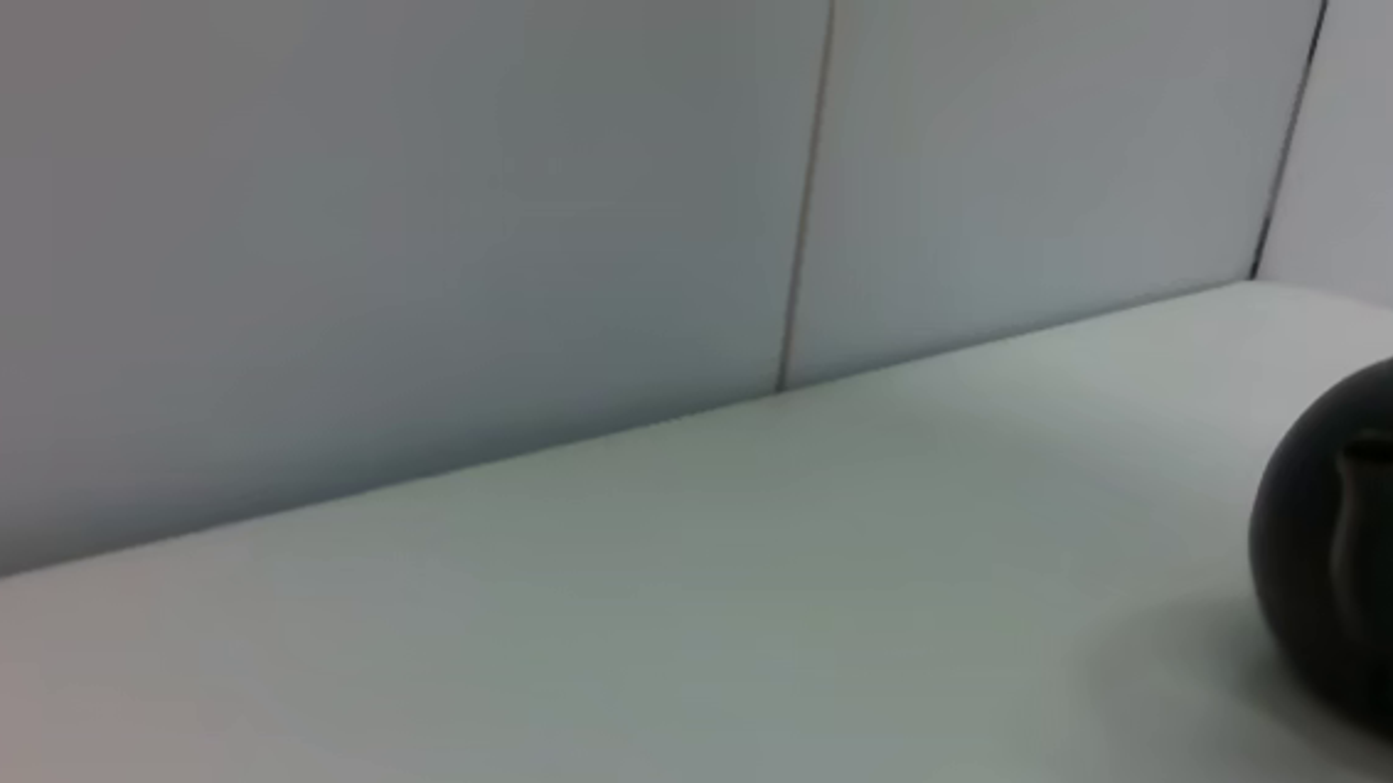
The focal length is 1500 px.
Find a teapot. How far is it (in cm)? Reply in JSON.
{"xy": [1362, 503], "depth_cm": 30.7}
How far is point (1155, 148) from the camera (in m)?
0.747
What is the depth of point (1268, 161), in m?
0.839
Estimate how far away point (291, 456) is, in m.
0.462
